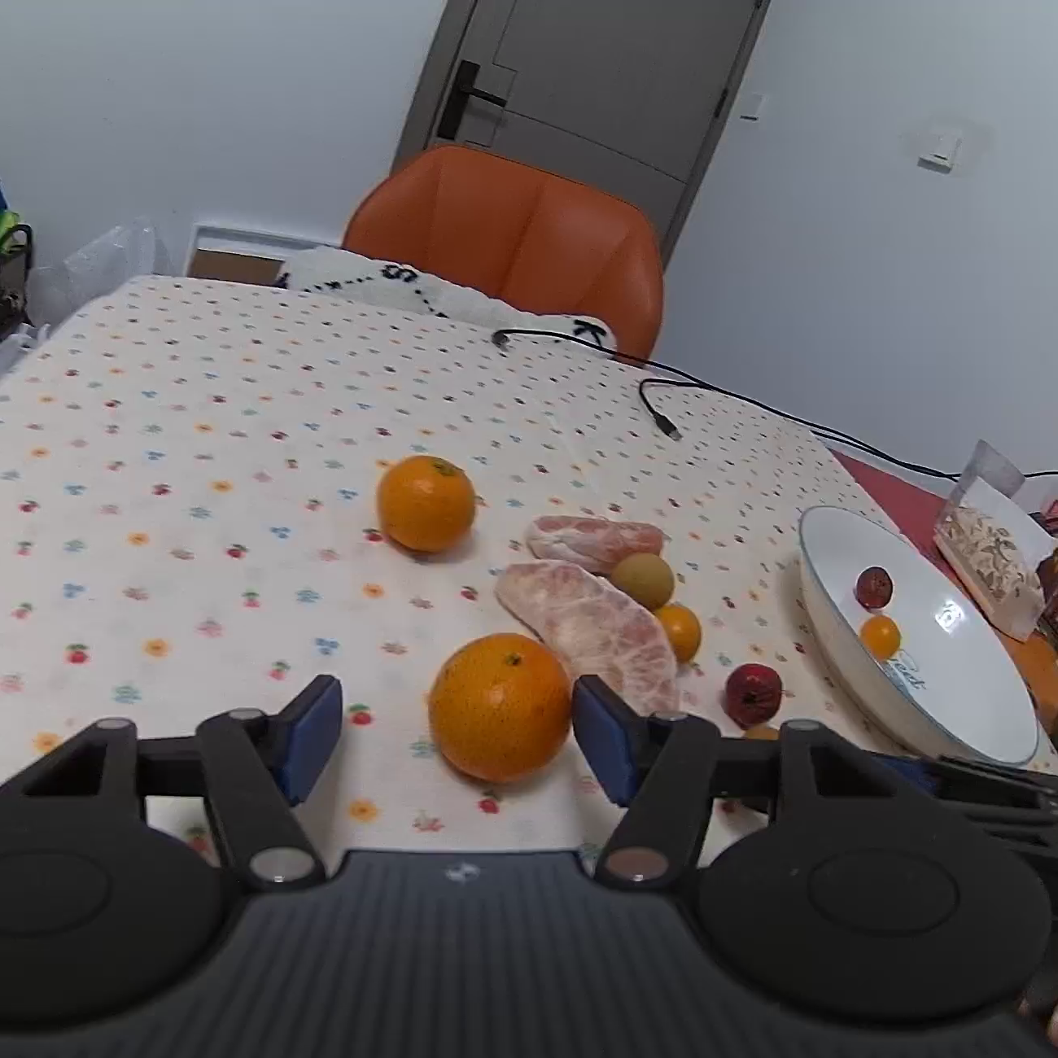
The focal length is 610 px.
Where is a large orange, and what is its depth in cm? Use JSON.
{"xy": [500, 706], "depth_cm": 15.1}
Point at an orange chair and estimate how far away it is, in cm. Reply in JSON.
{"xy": [517, 229], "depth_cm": 83.3}
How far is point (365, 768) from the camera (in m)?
0.159
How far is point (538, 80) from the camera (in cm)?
127.1
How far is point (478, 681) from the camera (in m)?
0.155
